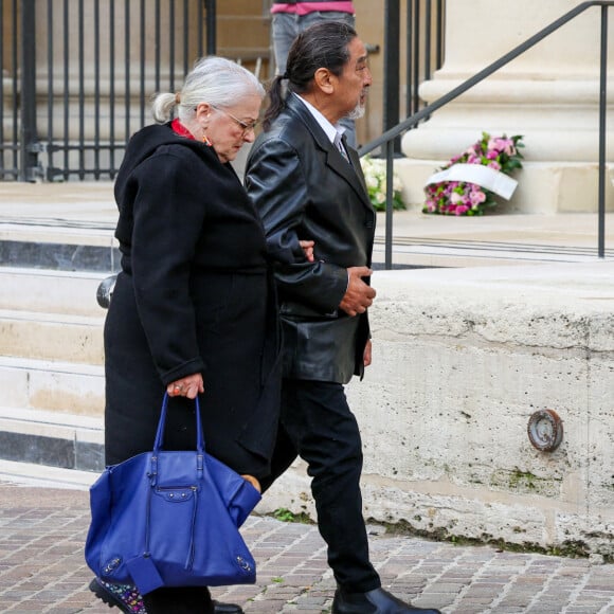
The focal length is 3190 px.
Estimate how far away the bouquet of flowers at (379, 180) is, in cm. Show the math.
Opposite edges: (367, 156), (381, 211)
Real size ~ 32.8 cm
Size in the image = sqrt((381 - 367)**2 + (211 - 156)**2) = 57 px
Depth = focal length * real size / size in the image = 3190 * 32.8 / 57 = 1835.6 cm
